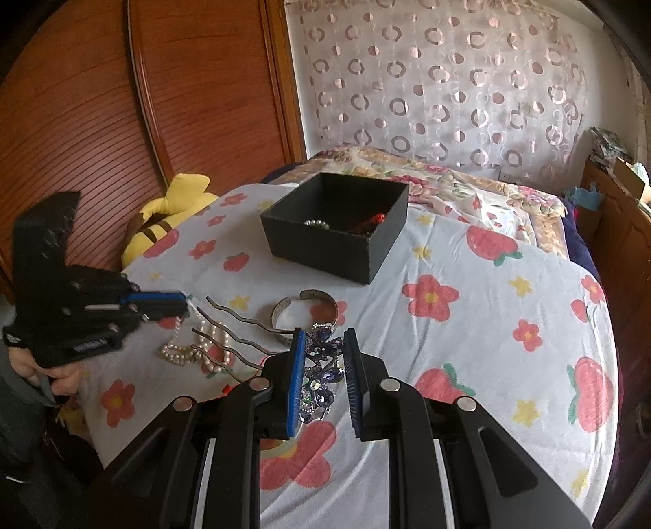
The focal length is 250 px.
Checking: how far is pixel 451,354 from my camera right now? About 17.8 centimeters
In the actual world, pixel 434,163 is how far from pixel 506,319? About 195.7 centimeters
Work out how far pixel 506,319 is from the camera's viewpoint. About 19.0 centimeters
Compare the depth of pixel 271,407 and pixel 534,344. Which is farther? Pixel 534,344
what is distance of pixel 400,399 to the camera About 6.9 centimeters
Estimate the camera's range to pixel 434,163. About 175.0 centimeters
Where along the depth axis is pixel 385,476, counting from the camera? About 12.0 centimeters
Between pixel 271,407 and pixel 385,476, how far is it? About 11.5 centimeters
